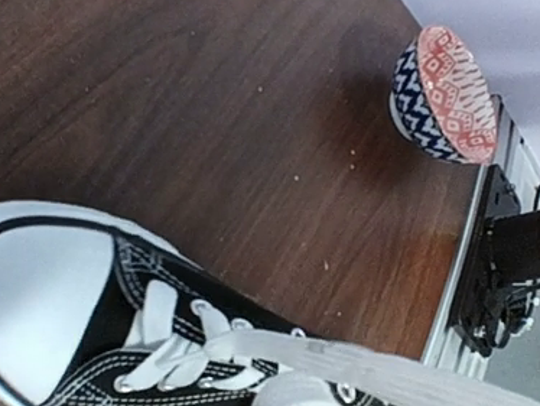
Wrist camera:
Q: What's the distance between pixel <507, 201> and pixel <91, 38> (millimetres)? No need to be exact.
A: approx. 430 mm
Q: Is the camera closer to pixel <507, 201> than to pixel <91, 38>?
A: no
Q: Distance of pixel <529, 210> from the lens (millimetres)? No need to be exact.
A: approx. 535 mm
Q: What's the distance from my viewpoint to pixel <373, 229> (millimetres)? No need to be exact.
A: approx. 340 mm
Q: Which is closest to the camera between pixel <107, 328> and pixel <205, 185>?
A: pixel <107, 328>
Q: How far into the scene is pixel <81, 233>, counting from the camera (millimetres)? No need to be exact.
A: approx. 158 mm
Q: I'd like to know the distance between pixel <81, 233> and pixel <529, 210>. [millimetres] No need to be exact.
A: approx. 534 mm
